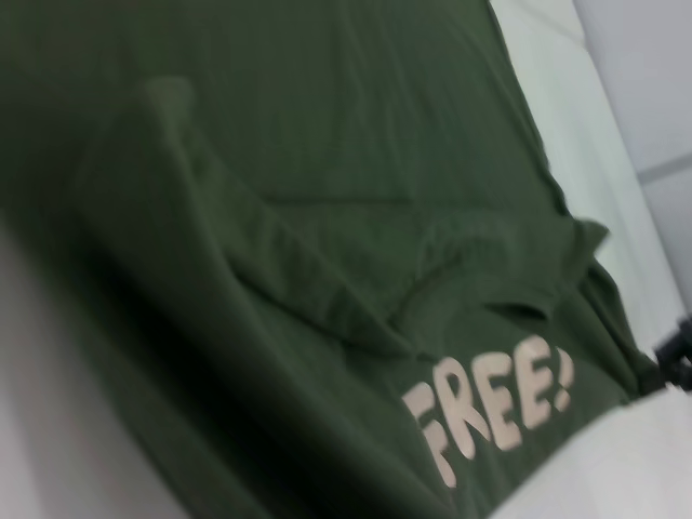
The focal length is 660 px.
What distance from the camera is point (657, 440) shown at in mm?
588

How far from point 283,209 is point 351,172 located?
0.061 m

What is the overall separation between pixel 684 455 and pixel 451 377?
1.319ft

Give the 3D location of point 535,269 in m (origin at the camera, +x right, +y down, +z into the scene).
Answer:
(0.145, 0.004, 0.486)

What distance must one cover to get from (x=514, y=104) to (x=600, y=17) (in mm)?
436

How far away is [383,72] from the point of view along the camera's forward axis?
0.408 metres

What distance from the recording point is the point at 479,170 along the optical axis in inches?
18.74

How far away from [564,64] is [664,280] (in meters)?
0.287

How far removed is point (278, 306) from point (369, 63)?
0.189 metres

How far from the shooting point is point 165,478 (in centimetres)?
21.0

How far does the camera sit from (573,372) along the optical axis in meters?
0.487

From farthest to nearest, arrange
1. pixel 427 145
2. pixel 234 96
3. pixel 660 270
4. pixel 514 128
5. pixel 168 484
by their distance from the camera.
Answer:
pixel 660 270
pixel 514 128
pixel 427 145
pixel 234 96
pixel 168 484

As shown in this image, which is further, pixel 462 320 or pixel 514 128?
pixel 514 128

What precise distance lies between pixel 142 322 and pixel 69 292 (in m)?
0.026

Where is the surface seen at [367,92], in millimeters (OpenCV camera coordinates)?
(17, -100, 386)

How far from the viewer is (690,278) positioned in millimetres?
844

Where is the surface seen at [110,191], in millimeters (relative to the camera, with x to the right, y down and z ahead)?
(-76, -24, 220)

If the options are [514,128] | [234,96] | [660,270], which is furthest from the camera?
[660,270]

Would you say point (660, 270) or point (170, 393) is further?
point (660, 270)

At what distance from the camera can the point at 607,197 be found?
73.0 cm

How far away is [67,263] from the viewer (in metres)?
0.207

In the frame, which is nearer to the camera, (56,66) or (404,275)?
(56,66)

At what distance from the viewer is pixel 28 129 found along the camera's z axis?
0.690 feet
